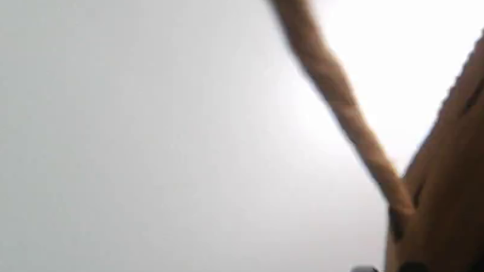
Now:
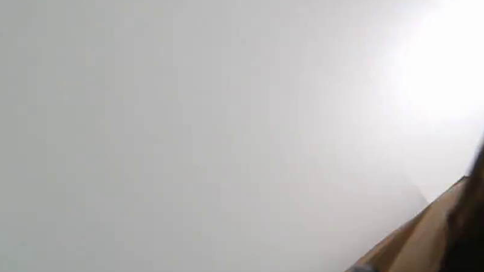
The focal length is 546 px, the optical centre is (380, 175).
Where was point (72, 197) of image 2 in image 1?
out of view
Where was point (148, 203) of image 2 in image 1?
[57, 192]
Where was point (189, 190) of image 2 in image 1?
[103, 179]
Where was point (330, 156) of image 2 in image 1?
[255, 146]
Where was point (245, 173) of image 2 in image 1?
[164, 162]
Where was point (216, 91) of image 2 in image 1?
[133, 78]
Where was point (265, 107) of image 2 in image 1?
[186, 95]
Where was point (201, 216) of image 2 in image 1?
[117, 205]
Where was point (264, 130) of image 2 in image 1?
[185, 119]
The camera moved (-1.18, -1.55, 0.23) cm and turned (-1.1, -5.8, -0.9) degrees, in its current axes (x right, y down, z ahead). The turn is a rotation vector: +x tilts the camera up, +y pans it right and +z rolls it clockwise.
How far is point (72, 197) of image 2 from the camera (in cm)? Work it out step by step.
Match in image 1: out of view, so can't triangulate
Estimated depth ≈ 30.5 cm
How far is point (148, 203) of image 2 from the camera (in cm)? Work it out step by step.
Match in image 1: (57, 192)
Lens distortion: small
With the camera's turn undone = (57, 192) rotated by (1.1, 5.8, 0.9) degrees = (128, 177)
Disparity in y = 177 − 203 = -26 px
Pixels from centre = 177 − 175 = 2 px
Depth = (focal length × move down − pixels from centre × move ahead) / disparity = (546 × (-1.55) − 2 × 0.23) / (-26) = (-846.3 − 0.46) / (-26) = -846.76 / (-26) = 32.6 cm
